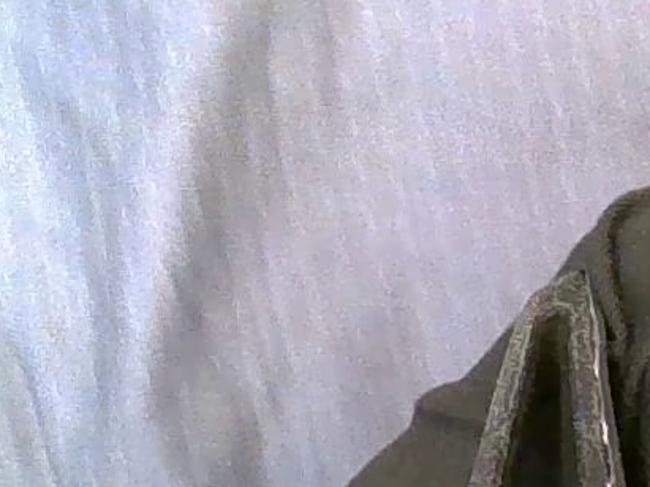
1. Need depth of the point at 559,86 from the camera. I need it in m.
0.178 m
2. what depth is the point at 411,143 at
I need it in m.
0.180 m
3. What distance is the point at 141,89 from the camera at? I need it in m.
0.188 m
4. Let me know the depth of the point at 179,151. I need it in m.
0.184 m
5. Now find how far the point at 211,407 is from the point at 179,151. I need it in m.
0.044 m
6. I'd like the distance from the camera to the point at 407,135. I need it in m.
0.181 m
